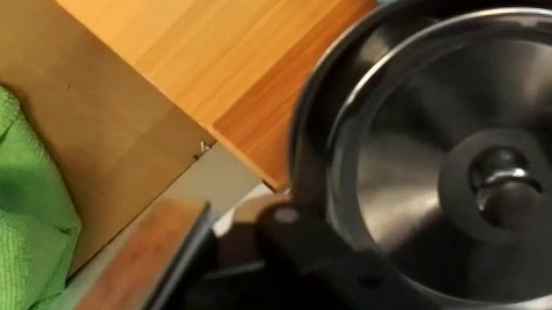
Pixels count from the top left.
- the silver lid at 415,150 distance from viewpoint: 17.1 cm
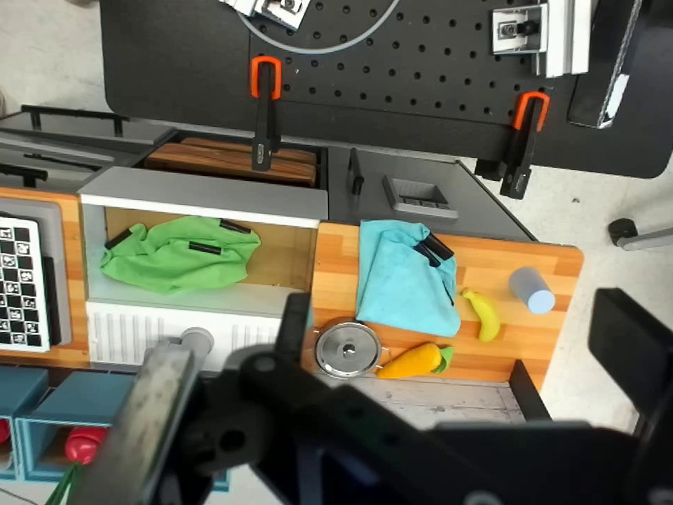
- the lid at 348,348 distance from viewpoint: 79.0 cm
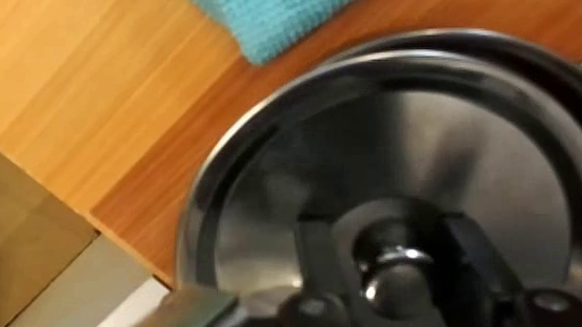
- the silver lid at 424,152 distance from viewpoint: 18.0 cm
